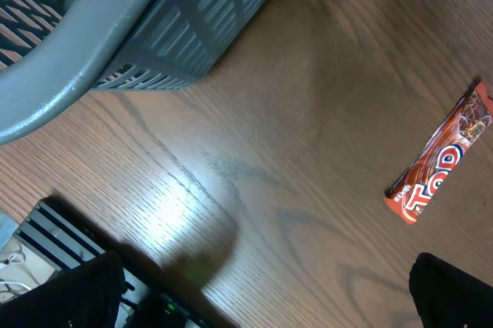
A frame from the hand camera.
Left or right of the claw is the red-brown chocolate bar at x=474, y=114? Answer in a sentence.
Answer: Compared with the jaws, the red-brown chocolate bar at x=474, y=114 is off to the right.
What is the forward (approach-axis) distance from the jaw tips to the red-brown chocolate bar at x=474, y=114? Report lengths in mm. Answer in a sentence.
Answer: Looking down the gripper's axis, the fingertips are behind the red-brown chocolate bar at x=474, y=114 by 268 millimeters.
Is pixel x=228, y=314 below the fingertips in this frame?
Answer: Yes.
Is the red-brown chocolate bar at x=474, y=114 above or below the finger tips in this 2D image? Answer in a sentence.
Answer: In the 2D image, the red-brown chocolate bar at x=474, y=114 is above the finger tips.
